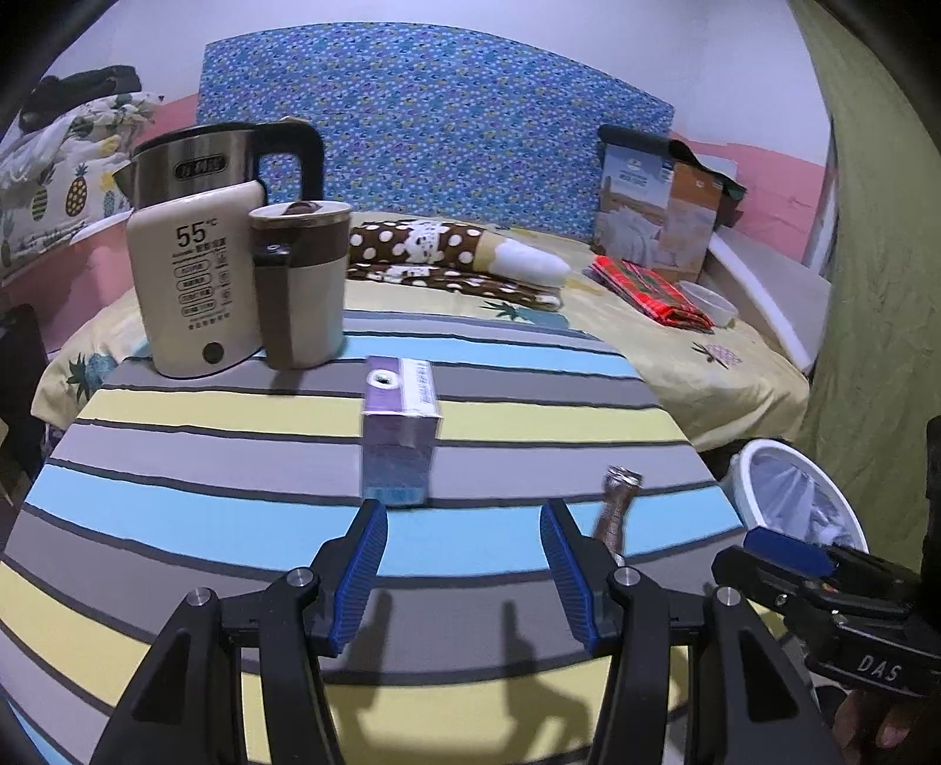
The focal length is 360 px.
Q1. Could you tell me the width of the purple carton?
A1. It measures about 3.6 centimetres.

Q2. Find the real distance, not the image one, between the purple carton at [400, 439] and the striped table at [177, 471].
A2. Somewhere around 16.3 centimetres.

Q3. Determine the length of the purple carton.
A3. I make the purple carton about 8.3 centimetres.

